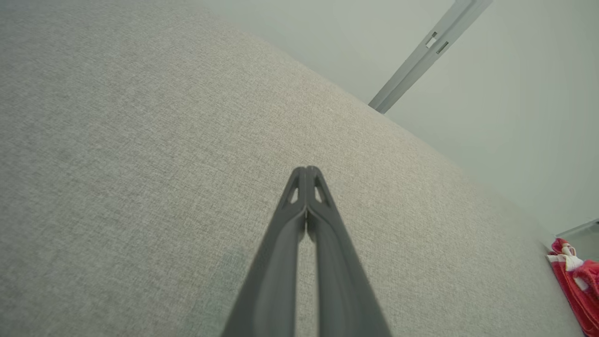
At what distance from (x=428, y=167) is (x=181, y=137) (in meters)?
0.324

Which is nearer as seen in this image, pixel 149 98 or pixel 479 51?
pixel 149 98

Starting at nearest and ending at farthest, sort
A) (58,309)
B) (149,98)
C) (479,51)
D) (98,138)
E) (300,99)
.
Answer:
(58,309) → (98,138) → (149,98) → (300,99) → (479,51)

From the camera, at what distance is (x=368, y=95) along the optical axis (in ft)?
2.293

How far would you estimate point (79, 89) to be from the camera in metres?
0.154

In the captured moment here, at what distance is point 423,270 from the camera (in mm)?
208

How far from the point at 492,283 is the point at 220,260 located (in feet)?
0.951

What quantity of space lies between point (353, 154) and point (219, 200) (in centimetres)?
15.8

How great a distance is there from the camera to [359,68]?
64.6cm

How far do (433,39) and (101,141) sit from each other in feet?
2.248

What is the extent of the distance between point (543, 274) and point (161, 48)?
580 millimetres

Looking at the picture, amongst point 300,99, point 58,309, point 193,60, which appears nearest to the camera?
point 58,309

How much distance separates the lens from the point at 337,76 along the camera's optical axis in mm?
672

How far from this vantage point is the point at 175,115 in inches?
7.06

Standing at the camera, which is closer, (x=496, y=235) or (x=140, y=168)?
(x=140, y=168)

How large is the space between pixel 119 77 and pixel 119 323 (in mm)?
171

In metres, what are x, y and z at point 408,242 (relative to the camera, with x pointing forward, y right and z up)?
(0.220, 0.104, -0.076)

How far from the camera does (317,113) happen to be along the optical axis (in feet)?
0.918

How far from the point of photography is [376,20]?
551 millimetres

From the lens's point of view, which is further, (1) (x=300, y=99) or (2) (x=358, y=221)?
(1) (x=300, y=99)

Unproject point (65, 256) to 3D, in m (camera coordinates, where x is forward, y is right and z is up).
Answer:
(0.106, -0.115, -0.045)

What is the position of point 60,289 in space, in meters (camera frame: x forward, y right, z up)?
(0.099, -0.112, -0.058)

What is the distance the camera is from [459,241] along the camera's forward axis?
258 millimetres
